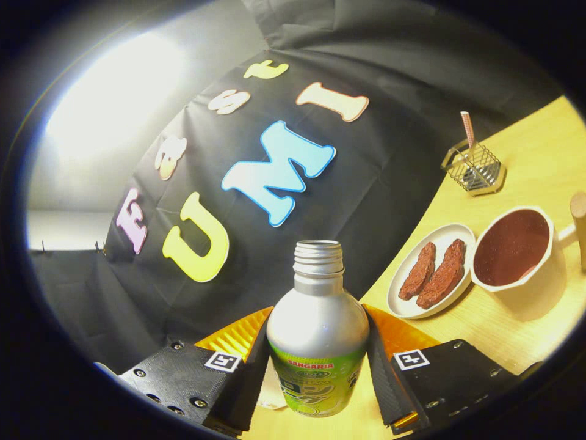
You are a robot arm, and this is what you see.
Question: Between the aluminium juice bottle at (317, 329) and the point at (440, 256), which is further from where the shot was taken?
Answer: The point at (440, 256) is further.

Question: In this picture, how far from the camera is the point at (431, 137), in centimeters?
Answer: The depth is 54.6 centimeters.

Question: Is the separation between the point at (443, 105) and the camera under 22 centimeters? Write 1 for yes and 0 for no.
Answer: 0

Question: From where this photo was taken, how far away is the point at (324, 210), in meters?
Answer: 0.608 meters, roughly.

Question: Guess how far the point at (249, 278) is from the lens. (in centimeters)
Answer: Approximately 64.5 centimeters.

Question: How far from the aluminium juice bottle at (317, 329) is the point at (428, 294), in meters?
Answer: That's roughly 0.241 meters.

